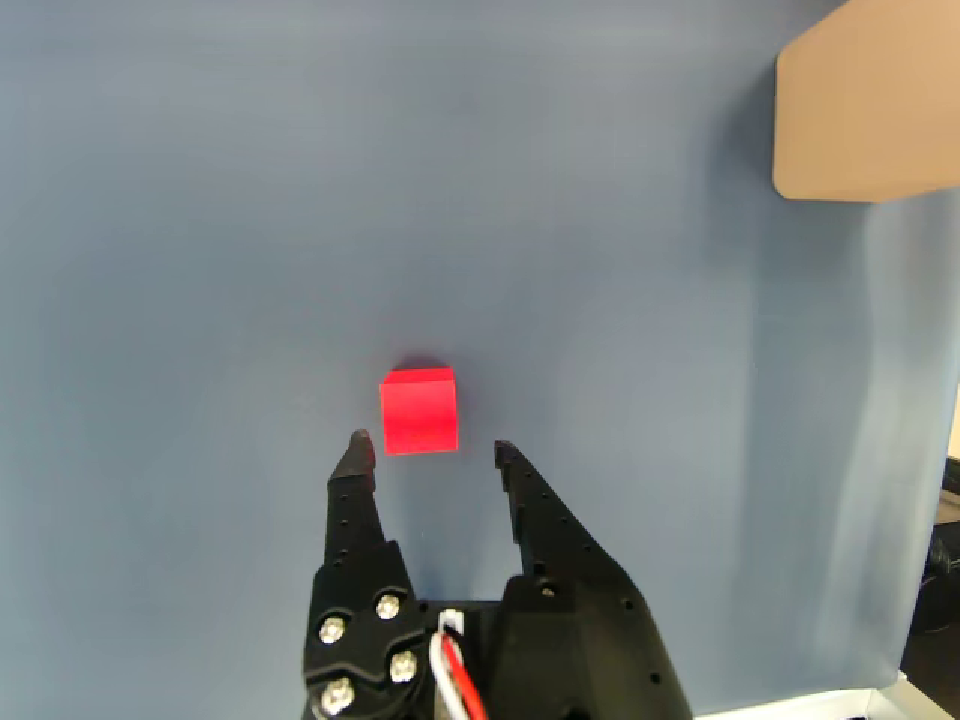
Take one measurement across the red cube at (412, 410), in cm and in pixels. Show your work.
Actual size ≈ 3.1 cm
Endpoints: (381, 413), (456, 408)
Apparent size = √((456 − 381)² + (413 − 408)²) = 75 px
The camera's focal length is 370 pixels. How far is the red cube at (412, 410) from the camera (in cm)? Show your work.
Depth = focal length × actual size / apparent size = 370 × 3.1 / 75 = 15.3 cm
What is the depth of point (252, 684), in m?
0.204
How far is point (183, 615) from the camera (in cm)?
19.7
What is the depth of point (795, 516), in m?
0.208
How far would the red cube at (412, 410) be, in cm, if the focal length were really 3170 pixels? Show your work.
Depth = focal length × actual size / apparent size = 3170 × 3.1 / 75 = 131.0 cm
